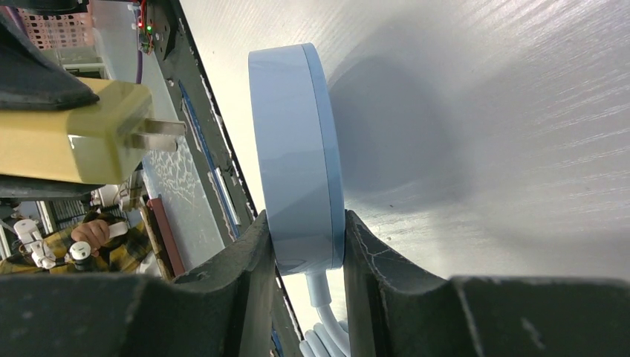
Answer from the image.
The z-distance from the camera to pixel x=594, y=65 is 9.7 centimeters.
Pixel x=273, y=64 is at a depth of 12.0 centimeters.
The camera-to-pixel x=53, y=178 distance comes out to 10.9 centimeters.
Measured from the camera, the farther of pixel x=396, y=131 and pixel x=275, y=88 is pixel x=396, y=131.
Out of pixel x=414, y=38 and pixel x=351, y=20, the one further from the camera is pixel x=351, y=20.
